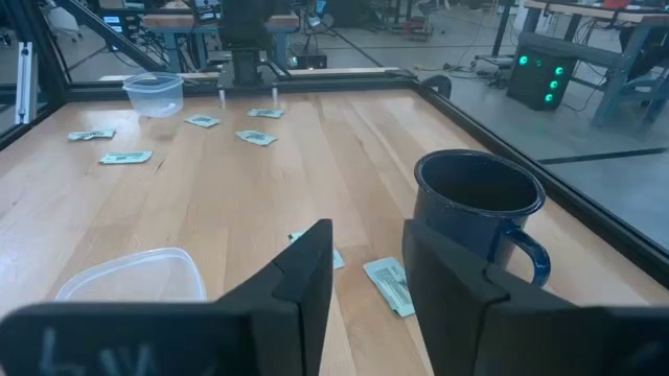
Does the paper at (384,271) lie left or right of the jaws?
Right
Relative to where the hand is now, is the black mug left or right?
Right
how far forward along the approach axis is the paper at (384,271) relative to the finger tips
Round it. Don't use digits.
Seven inches
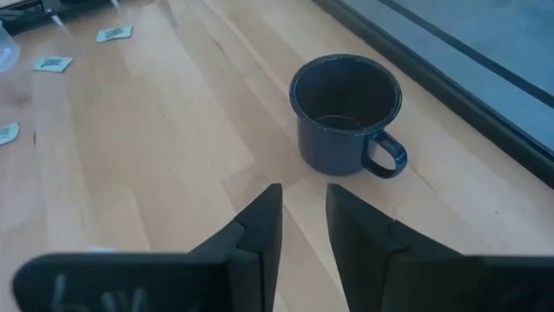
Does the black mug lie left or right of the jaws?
Right
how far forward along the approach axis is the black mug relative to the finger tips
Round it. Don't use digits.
Nine inches
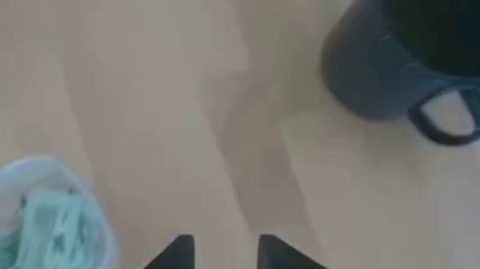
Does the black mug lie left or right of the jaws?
Right
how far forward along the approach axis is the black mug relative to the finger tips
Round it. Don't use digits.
Nine inches
